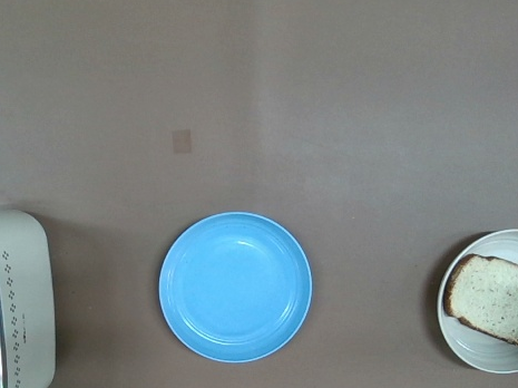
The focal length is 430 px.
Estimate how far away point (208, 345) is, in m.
0.578
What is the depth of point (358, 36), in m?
0.547
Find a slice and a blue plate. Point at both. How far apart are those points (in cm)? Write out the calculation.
Slice: pixel (496, 296), depth ≈ 57.7 cm
Blue plate: pixel (235, 275), depth ≈ 57.3 cm
Offset in the image plane ≈ 35.4 cm
Depth offset = 57.7 - 57.3 = 0.4 cm
Distance = sqrt(offset in the image plane^2 + depth offset^2) = sqrt(35.4^2 + 0.4^2) = 35.4 cm
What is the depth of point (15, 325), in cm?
42.9
